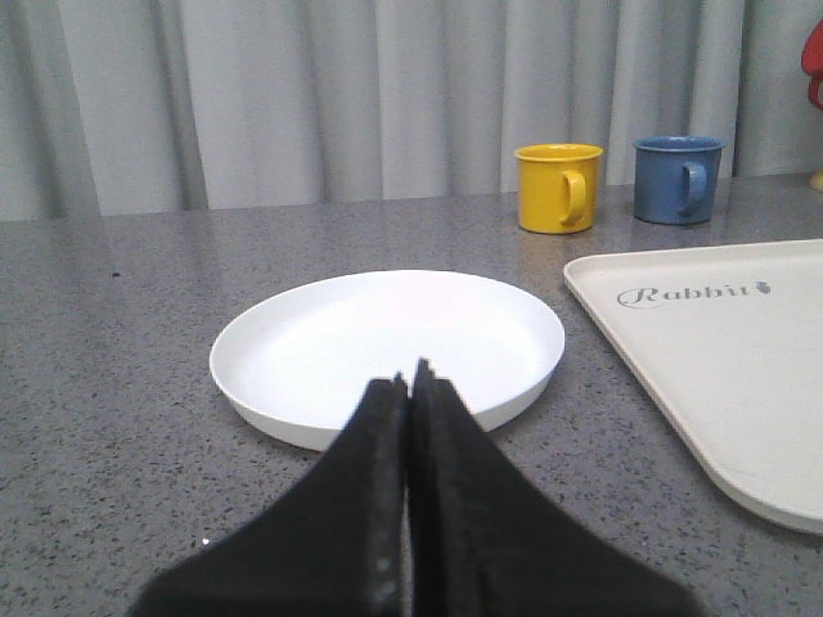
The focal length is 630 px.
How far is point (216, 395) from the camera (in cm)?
32.9
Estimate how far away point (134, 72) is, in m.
0.659
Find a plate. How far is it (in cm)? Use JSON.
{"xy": [296, 360], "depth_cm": 35.7}
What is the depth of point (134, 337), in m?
0.401
